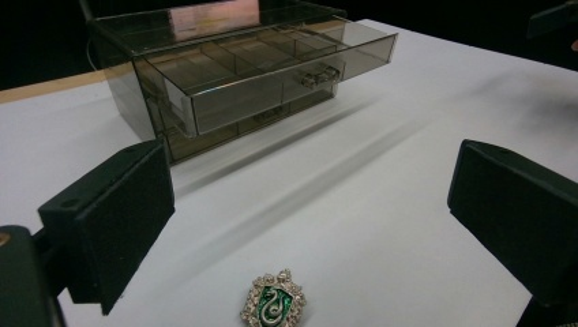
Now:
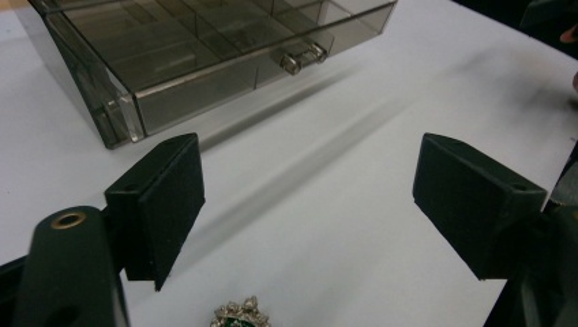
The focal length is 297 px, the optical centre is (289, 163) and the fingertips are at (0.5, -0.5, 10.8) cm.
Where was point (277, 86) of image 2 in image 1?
[303, 117]
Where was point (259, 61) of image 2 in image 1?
[284, 80]
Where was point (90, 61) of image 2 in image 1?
[159, 93]
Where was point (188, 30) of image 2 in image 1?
[229, 70]
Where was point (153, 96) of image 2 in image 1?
[204, 95]
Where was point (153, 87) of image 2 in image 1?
[204, 90]
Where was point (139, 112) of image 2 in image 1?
[194, 111]
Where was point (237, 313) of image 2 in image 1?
[272, 283]
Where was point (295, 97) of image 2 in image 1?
[319, 125]
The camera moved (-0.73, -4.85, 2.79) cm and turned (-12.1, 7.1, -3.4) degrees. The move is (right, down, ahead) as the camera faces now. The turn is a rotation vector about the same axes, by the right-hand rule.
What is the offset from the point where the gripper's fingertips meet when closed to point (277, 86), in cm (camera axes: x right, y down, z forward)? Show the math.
In image 1: (303, 117)
Lens distortion: small
Without the rotation = (303, 117) rotated by (12.1, -7.1, 3.4) degrees = (271, 49)
Parallax in y = 49 - 86 = -37 px
Pixels from centre = 49 - 163 = -114 px
Depth = (focal length × move down - pixels from centre × move ahead) / parallax = (297 × (-4.85) - (-114) × 2.79) / (-37) = (-1440.45 - (-318.06)) / (-37) = -1122.39 / (-37) = 30.3 cm
Right of the camera = (x - centre x) × depth / focal length = (277 - 289) × 30.3 / 297 = -1.2 cm
Down from the camera = (y - centre y) × depth / focal length = (86 - 163) × 30.3 / 297 = -7.9 cm
From the fingertips = (right, down, depth) - fingertips = (-1.2, -7.9, 30.3) - (0.5, -0.5, 10.8) = (-1.7, -7.4, 19.5) cm
Would the fingertips close on that exact spot? no
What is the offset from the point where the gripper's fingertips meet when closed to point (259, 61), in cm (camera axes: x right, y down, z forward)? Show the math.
In image 1: (284, 80)
Lens distortion: small
Without the rotation = (284, 80) rotated by (12.1, -7.1, 3.4) degrees = (252, 4)
Parallax in y = 4 - 61 = -57 px
Pixels from centre = 4 - 163 = -159 px
Depth = (focal length × move down - pixels from centre × move ahead) / parallax = (297 × (-4.85) - (-159) × 2.79) / (-57) = (-1440.45 - (-443.61)) / (-57) = -996.84 / (-57) = 17.5 cm
Right of the camera = (x - centre x) × depth / focal length = (259 - 289) × 17.5 / 297 = -1.8 cm
Down from the camera = (y - centre y) × depth / focal length = (61 - 163) × 17.5 / 297 = -6.0 cm
From the fingertips = (right, down, depth) - fingertips = (-1.8, -6.0, 17.5) - (0.5, -0.5, 10.8) = (-2.3, -5.5, 6.7) cm
Would the fingertips close on that exact spot? no
